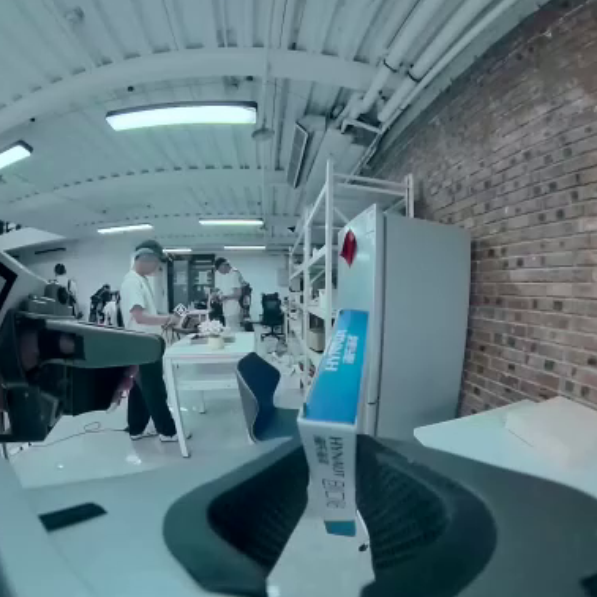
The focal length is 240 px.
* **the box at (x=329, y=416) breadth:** 0.9 inches
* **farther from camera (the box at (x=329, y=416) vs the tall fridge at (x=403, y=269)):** the tall fridge
